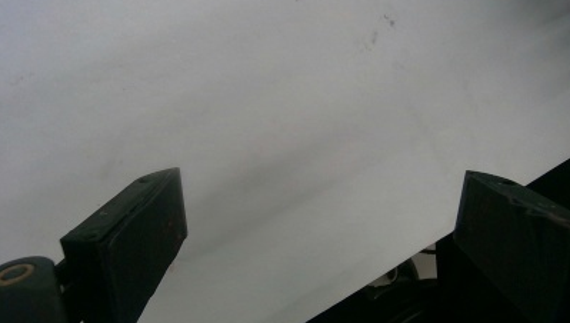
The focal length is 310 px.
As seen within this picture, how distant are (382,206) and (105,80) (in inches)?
6.57

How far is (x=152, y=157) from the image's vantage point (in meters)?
0.157

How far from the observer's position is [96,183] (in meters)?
0.152

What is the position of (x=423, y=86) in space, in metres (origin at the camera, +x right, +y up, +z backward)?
(0.087, 0.047, -0.193)

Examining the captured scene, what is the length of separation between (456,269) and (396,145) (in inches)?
13.44

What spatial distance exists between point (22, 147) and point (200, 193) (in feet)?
0.273

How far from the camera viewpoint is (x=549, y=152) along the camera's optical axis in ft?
0.732

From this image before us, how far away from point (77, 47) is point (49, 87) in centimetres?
2.3

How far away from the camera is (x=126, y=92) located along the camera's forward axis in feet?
0.501

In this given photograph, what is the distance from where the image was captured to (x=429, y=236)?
0.663 ft

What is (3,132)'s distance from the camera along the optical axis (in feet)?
0.466

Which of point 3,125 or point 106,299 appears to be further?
point 3,125

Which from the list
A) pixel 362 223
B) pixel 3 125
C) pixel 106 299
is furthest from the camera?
pixel 362 223

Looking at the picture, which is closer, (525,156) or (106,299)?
(106,299)

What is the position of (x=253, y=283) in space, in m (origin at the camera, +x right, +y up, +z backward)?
(-0.018, -0.069, -0.174)

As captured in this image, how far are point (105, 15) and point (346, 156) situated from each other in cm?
14.4

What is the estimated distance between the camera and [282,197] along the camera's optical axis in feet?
0.575

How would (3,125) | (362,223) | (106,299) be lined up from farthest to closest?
1. (362,223)
2. (3,125)
3. (106,299)

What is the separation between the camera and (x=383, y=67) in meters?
0.185

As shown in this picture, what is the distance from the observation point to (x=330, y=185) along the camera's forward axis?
18.2 centimetres

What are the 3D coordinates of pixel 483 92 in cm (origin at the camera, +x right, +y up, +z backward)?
(13.3, 4.6, -20.5)

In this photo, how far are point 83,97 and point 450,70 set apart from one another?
8.28 inches
